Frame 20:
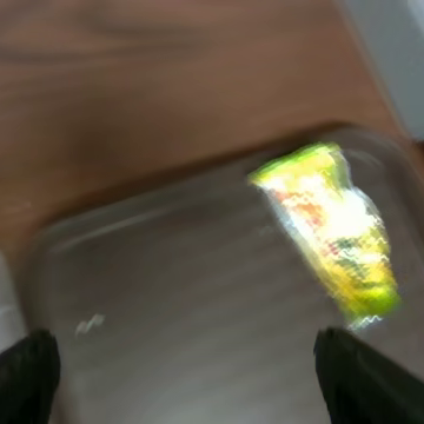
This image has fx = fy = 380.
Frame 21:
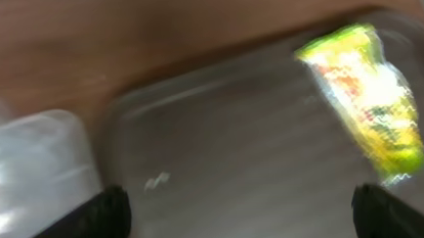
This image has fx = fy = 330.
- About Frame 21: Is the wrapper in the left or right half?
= right
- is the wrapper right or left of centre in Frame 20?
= right
